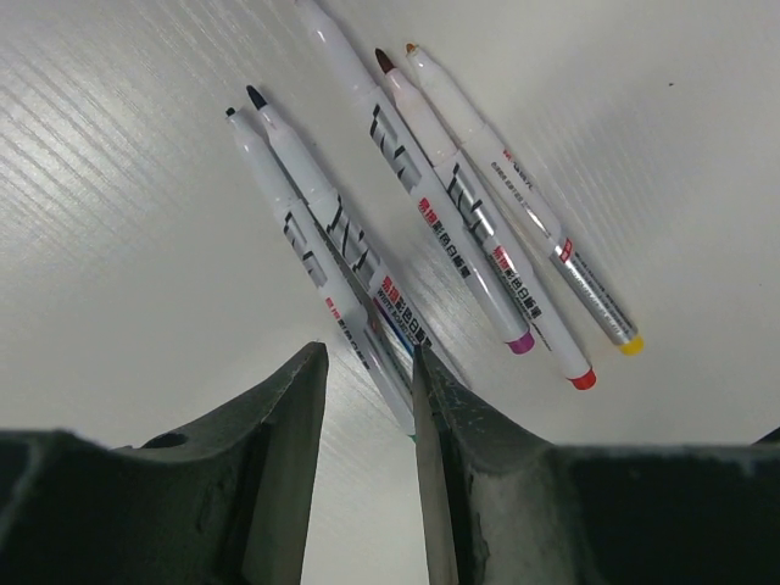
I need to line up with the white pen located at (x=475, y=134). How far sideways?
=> Right 1.0 inches.
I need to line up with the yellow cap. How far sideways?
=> Right 3.5 inches.
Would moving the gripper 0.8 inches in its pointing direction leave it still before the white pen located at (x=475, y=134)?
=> Yep.
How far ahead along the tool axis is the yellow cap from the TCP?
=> 0.6 inches.
